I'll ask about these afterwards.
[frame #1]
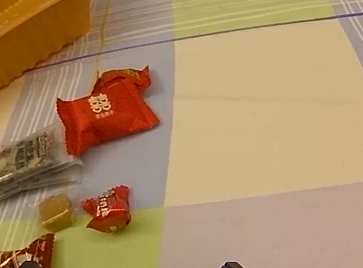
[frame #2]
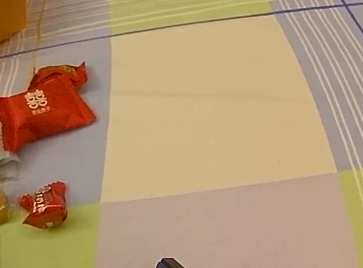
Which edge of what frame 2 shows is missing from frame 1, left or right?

right

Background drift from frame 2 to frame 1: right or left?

right

